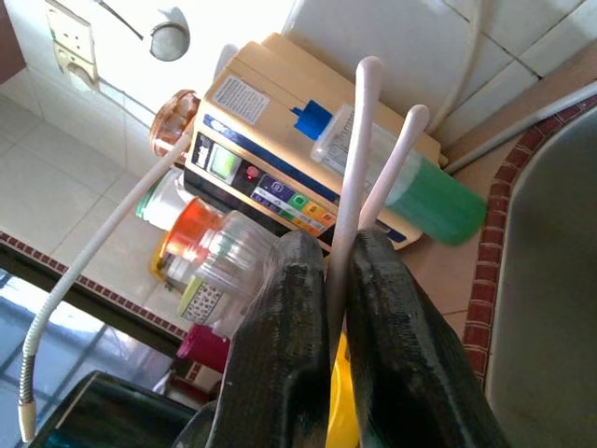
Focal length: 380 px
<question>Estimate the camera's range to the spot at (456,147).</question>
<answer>47.5 centimetres.</answer>
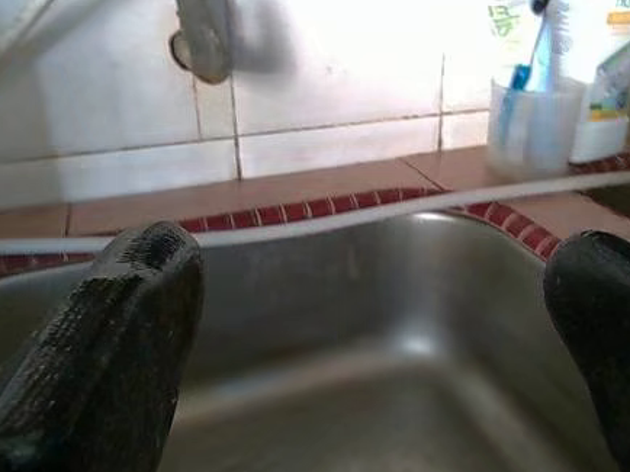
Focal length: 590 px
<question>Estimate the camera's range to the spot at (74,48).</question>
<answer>41.1 centimetres.</answer>
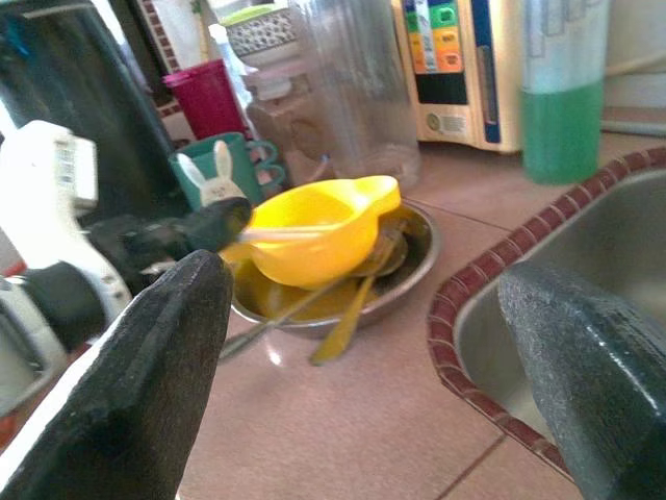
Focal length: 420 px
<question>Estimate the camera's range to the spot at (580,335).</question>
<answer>7.0 centimetres.</answer>
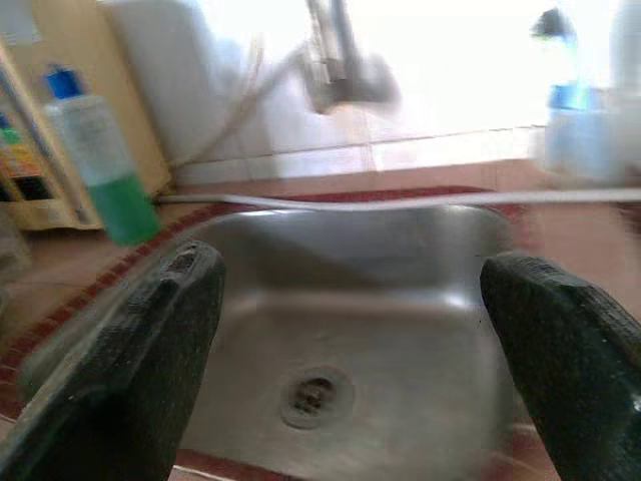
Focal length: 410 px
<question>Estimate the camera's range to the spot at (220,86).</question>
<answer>54.5 centimetres.</answer>
